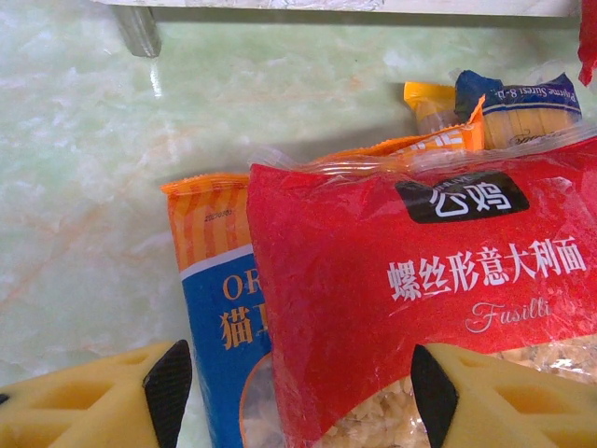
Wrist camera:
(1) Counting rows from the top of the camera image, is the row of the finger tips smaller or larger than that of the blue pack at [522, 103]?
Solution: The row number is larger for the finger tips.
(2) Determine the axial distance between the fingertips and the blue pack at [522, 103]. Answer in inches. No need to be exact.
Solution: About 6in along the axis.
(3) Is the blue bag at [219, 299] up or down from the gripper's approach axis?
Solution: It's down in the gripper's frame.
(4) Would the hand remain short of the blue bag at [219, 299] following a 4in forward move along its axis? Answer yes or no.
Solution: No
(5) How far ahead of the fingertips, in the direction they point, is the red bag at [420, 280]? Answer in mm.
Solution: 32mm more.
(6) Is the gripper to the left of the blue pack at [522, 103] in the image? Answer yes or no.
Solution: Yes
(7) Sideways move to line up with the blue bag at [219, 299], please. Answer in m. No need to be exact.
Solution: Close to 0.04m to the left.
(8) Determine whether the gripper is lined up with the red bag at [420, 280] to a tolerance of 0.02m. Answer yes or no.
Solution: No
